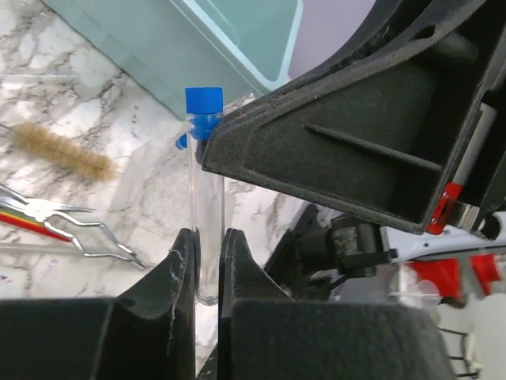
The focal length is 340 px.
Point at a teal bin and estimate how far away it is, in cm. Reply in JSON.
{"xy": [183, 43], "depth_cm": 32.8}
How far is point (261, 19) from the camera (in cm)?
47.5
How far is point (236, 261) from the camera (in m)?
0.103
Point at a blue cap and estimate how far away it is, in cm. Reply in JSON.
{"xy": [204, 98], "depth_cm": 11.2}
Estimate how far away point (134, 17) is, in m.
0.323
